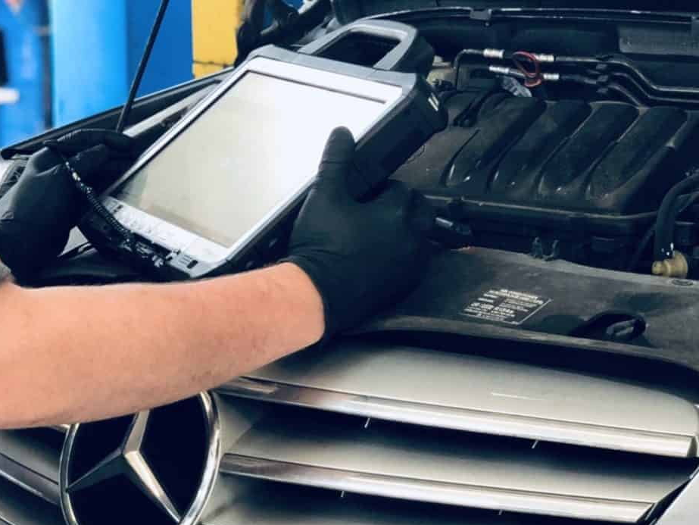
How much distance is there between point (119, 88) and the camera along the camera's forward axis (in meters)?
5.00

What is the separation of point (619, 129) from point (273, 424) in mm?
603

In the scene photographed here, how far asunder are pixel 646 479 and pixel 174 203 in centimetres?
61

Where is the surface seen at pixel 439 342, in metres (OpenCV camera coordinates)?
(0.08, 0.07, 1.22)

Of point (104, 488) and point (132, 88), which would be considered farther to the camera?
point (132, 88)

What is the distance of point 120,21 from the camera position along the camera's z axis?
496cm

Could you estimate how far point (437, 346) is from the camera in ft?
4.00

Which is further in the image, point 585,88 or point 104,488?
point 585,88

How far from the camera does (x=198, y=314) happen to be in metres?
1.08

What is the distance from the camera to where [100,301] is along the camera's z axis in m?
1.05

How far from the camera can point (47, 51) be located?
6.94 m

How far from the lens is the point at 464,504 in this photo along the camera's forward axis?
1.14 metres

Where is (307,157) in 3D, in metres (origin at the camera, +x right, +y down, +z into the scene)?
(-0.04, -0.10, 1.41)

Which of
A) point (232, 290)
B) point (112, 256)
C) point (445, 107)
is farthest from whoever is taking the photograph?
point (445, 107)

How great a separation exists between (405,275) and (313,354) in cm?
11

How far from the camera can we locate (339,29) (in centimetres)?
182

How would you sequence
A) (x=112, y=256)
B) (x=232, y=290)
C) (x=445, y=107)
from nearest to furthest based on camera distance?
(x=232, y=290) < (x=112, y=256) < (x=445, y=107)

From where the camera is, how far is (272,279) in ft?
3.79

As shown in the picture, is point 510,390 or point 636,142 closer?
point 510,390

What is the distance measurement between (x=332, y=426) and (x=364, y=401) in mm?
60

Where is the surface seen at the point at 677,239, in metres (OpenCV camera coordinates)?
(0.34, -0.03, 1.53)

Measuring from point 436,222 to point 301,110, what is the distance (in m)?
0.19

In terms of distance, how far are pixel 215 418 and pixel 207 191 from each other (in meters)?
0.34
